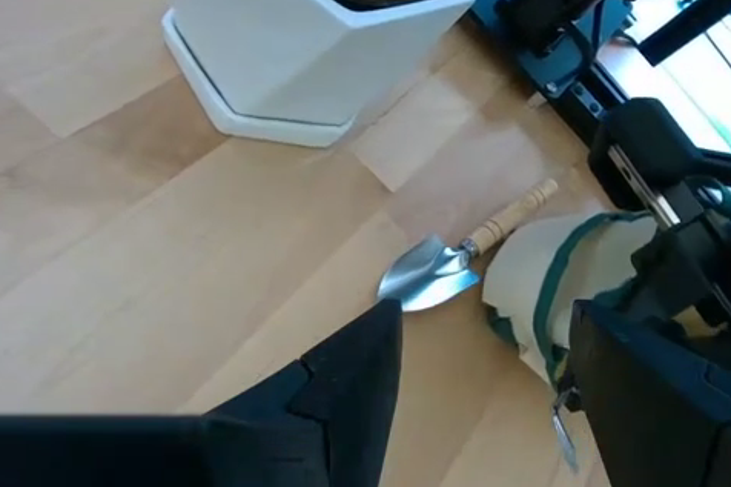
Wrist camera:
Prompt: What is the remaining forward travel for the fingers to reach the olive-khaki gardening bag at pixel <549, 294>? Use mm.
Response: 144 mm.

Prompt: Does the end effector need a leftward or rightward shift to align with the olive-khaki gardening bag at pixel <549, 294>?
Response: Right.

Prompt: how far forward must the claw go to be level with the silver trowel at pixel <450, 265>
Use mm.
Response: 215 mm.

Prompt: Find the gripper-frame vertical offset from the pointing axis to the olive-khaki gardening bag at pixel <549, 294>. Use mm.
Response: Down by 66 mm.

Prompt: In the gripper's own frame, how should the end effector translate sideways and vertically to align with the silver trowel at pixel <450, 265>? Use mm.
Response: Left by 3 mm, down by 80 mm.

